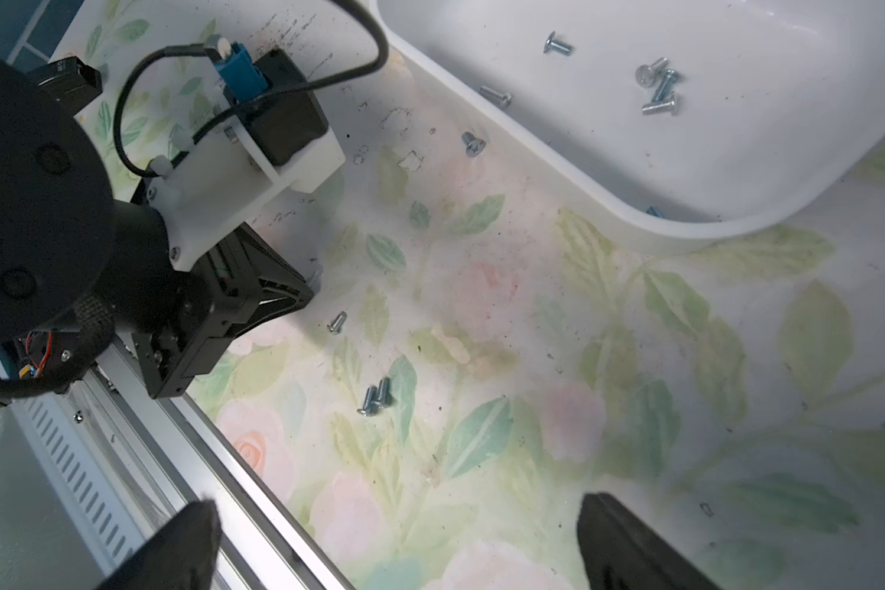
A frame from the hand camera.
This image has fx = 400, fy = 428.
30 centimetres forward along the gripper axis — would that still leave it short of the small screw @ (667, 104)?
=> nope
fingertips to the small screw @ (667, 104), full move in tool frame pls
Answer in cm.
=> Go 15.9 centimetres to the right, 7.2 centimetres up and 18.4 centimetres forward.
